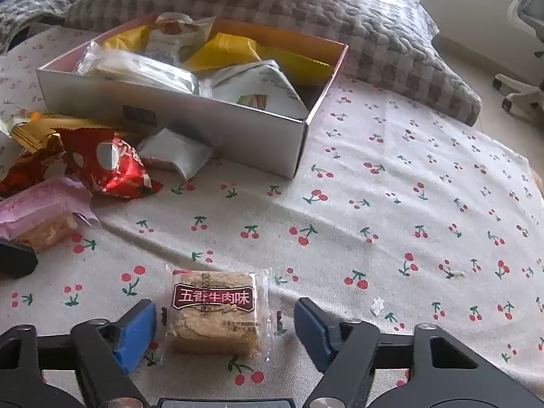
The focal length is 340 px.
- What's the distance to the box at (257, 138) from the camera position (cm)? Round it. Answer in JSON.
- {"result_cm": 22}
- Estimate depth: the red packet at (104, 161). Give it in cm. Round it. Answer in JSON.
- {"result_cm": 18}
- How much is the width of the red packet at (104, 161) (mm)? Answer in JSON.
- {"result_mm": 37}
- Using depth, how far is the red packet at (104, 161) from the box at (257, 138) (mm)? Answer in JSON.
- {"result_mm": 101}
